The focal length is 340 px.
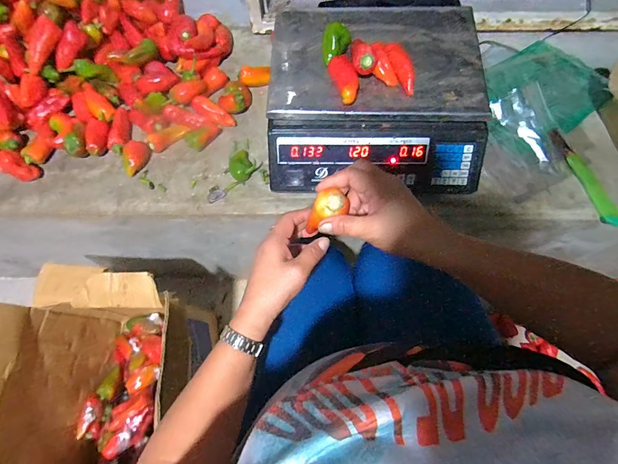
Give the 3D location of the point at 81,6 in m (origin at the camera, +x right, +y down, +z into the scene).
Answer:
(-0.414, -0.411, 0.620)

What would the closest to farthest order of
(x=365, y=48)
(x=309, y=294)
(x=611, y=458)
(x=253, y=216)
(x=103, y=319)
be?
(x=611, y=458) → (x=309, y=294) → (x=365, y=48) → (x=253, y=216) → (x=103, y=319)

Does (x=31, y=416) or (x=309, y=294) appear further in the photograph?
(x=31, y=416)

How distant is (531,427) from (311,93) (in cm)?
48.1

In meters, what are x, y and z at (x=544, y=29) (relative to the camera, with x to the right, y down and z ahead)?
(0.486, -0.418, 0.705)

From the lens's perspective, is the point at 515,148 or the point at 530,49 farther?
the point at 530,49

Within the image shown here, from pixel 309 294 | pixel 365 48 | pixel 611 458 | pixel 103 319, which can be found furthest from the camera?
pixel 103 319

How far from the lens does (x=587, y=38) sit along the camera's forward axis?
703 mm

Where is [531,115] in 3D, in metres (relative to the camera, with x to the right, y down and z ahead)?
(0.390, -0.204, 0.600)

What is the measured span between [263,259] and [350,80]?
11.87 inches

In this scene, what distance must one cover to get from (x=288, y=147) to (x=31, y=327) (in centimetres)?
59.5

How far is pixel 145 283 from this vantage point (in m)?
0.627

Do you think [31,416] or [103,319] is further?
[103,319]

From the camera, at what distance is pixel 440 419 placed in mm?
210

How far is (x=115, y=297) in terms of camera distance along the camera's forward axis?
0.630m

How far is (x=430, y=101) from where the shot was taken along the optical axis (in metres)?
0.522

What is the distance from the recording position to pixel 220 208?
0.587 m

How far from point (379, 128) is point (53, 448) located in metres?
0.870

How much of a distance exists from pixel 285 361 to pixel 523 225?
0.461 meters

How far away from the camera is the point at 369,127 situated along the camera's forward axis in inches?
20.99

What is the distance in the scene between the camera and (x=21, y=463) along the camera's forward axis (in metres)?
0.613

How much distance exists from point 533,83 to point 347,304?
546mm

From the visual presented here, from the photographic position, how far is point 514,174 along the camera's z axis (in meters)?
0.609
